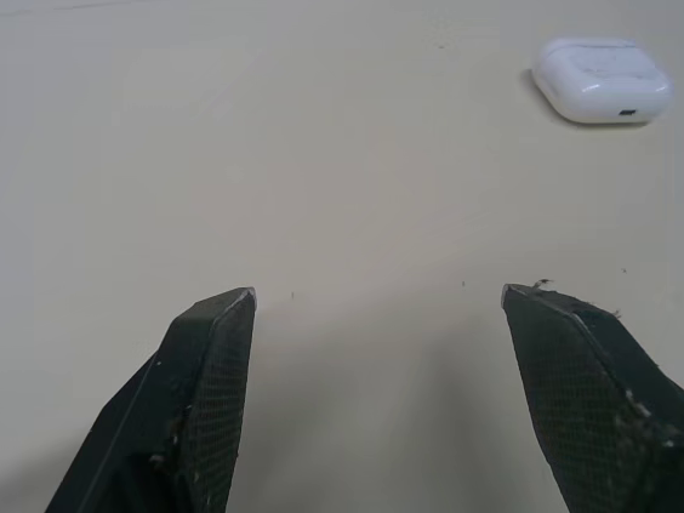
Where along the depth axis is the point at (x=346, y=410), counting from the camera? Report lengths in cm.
11.0 cm
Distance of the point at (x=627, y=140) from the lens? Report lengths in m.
0.192 m
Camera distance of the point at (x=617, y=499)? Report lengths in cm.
6.2 cm
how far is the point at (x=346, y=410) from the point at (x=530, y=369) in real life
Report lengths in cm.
4.3 cm
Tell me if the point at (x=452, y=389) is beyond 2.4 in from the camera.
yes
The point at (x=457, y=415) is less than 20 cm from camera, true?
yes
